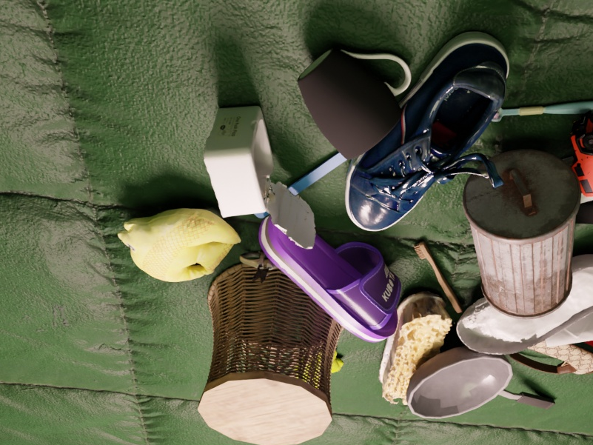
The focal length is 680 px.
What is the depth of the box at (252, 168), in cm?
81.9
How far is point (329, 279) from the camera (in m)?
0.90
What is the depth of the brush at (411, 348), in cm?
111.4
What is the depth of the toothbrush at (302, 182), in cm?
88.1
